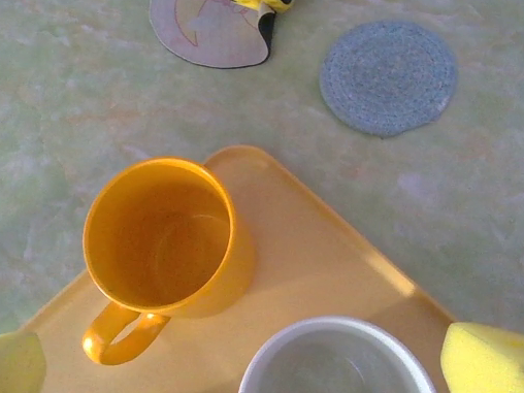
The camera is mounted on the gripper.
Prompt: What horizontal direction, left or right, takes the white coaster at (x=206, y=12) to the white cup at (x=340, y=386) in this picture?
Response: right

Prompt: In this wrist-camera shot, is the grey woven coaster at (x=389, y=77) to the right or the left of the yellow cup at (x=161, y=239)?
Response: right

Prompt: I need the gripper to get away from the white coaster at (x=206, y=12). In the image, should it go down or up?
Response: down

